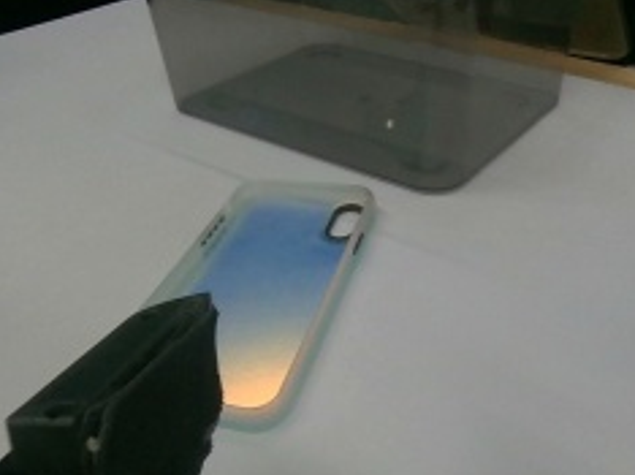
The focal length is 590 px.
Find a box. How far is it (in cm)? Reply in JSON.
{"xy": [362, 71], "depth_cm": 29.2}
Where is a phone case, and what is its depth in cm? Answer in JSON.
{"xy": [270, 259], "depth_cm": 27.5}
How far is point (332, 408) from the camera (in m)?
0.21
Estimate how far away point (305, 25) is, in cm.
29.6
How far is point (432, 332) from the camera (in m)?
0.24
